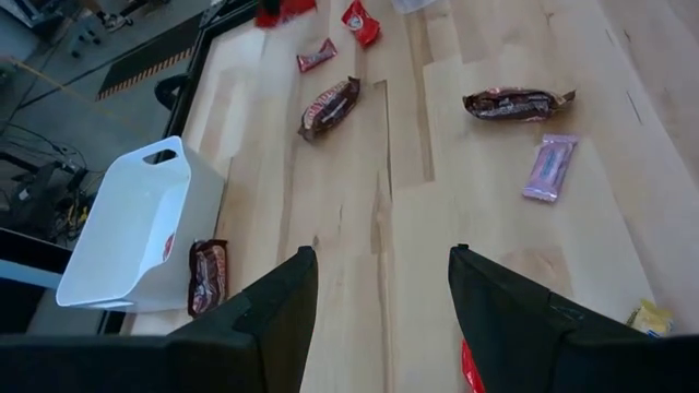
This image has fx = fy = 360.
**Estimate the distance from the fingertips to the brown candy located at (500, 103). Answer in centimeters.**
Around 25.9 cm, I'd say.

